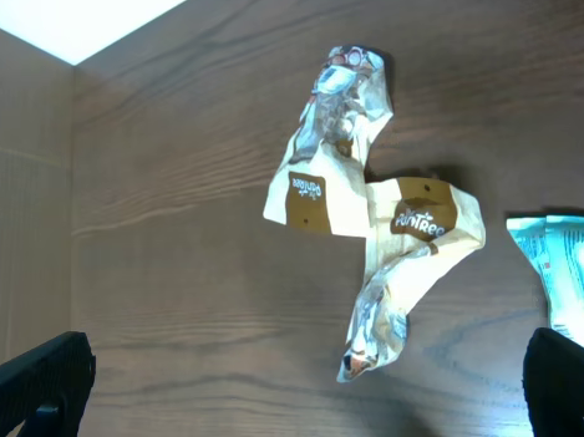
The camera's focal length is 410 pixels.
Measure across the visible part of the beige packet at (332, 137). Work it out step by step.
Physical span ≈ 21.9 cm
Edge pixels: (314, 229), (351, 46)
Apparent span = sqrt((351 - 314)^2 + (229 - 46)^2) = 187 px
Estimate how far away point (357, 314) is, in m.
0.38
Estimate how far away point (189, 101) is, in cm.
62.1
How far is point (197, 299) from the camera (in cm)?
55.7
